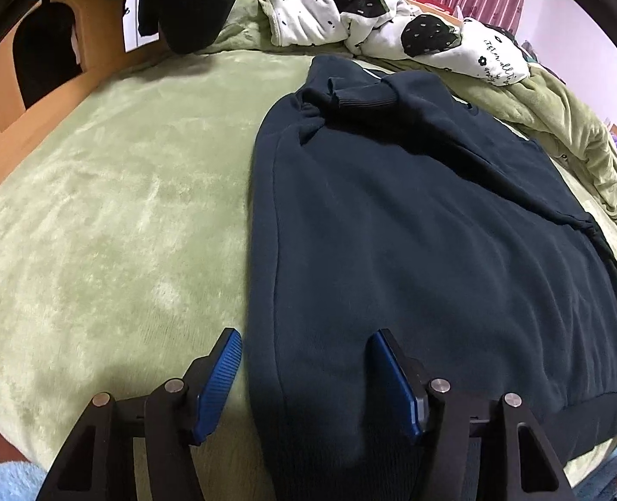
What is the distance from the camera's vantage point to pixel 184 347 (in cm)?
10.2

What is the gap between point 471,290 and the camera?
0.412ft

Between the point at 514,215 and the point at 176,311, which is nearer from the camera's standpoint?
the point at 176,311

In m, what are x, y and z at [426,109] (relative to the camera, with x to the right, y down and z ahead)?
(0.109, -0.133, 0.205)

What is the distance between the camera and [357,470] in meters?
0.07

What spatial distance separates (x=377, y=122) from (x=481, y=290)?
6.99 inches

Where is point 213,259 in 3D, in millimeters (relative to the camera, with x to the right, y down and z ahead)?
(-50, 4, 133)

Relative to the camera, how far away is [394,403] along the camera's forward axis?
0.07m

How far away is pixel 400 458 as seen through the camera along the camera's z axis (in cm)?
7.4

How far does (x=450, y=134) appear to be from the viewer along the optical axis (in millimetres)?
209

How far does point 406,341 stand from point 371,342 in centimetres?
1.7

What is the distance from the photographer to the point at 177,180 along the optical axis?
0.550 ft

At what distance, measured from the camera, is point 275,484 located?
0.226ft

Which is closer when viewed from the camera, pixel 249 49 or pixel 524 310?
pixel 524 310

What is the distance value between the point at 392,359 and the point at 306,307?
0.04 metres

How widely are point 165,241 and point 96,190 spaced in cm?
9.0

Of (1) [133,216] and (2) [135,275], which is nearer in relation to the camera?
(2) [135,275]

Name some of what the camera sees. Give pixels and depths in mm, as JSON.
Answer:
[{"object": "green fleece blanket", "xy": [108, 207], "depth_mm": 142}, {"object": "dark navy sweatshirt", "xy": [419, 234], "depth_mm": 150}]
